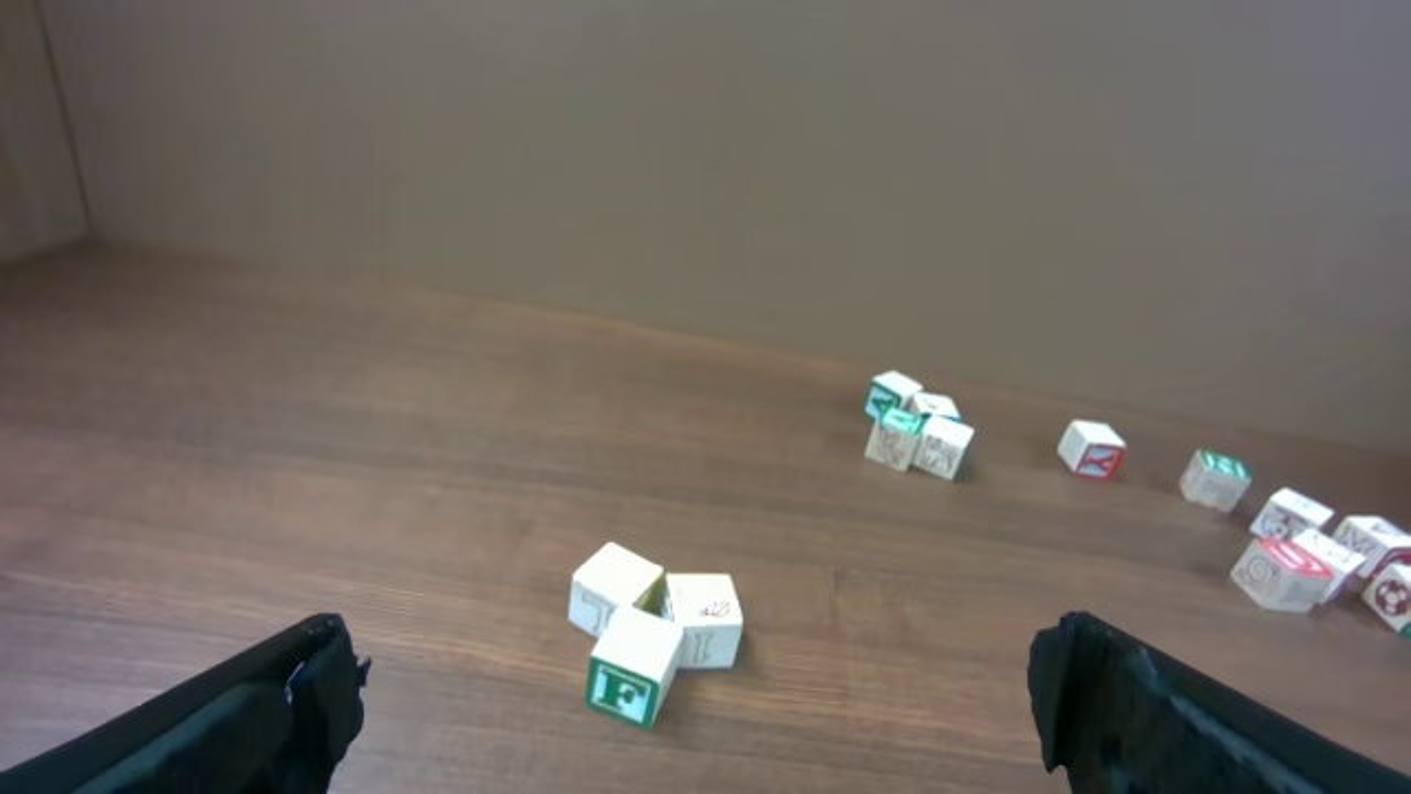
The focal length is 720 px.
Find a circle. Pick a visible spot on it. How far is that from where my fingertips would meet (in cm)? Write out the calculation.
Where the fingertips would meet: pixel (699, 652), depth ≈ 9.5 cm
Circle: pixel (653, 629), depth ≈ 28.9 cm
Ahead = object depth - fingertip depth = 28.9 - 9.5 = 19.4 cm
Right of the fingertips ≈ -2.1 cm
Down from the fingertips ≈ 5.9 cm
Distance = sqrt(ahead^2 + right^2 + down^2) = sqrt(19.4^2 + (-2.1)^2 + 5.9^2) = 20.4 cm
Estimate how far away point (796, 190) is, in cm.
56.6
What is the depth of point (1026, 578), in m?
0.40
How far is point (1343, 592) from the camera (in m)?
0.44
